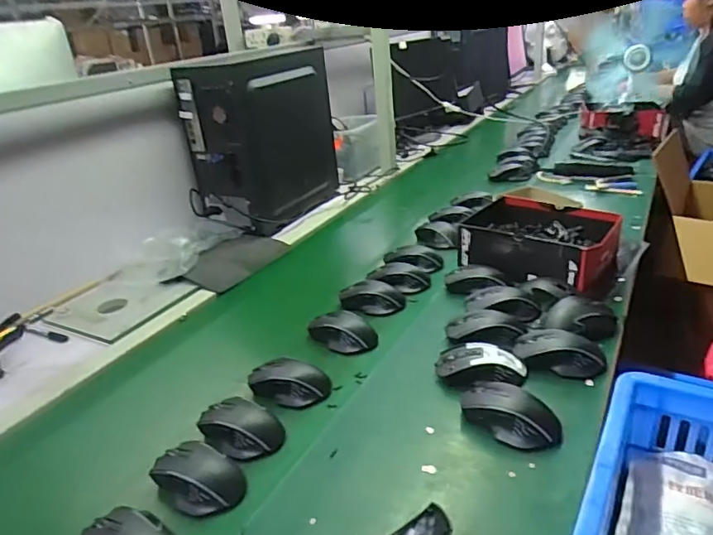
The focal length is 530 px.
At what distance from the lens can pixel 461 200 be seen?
1311 mm

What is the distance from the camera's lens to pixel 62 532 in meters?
0.813

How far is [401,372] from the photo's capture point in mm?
749

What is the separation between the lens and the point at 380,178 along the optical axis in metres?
1.540

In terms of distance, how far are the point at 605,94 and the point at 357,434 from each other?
1.751 m

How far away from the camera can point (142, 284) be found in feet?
3.427

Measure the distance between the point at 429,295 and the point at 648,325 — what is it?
911 millimetres

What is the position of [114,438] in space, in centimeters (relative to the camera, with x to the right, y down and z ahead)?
(-38.8, 27.4, 85.2)

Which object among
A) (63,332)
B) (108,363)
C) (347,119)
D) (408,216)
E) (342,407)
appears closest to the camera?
(342,407)

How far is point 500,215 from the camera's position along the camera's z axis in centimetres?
105.8

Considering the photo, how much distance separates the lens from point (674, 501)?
1.844ft

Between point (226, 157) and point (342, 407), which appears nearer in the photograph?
point (342, 407)

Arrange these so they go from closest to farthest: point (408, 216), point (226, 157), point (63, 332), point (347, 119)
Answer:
point (63, 332) < point (226, 157) < point (408, 216) < point (347, 119)

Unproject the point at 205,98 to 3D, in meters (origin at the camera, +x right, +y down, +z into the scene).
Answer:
(-0.317, -0.355, 1.113)

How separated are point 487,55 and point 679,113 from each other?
83.0 cm

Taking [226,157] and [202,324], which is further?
[226,157]

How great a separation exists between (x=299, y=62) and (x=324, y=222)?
373 millimetres

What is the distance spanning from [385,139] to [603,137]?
0.710m

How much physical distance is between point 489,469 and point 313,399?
0.251 m

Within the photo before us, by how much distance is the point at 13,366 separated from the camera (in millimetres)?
865

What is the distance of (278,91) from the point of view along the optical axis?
117.1cm

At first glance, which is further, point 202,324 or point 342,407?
point 202,324

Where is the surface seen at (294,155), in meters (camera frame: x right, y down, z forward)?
(-0.149, -0.267, 1.264)
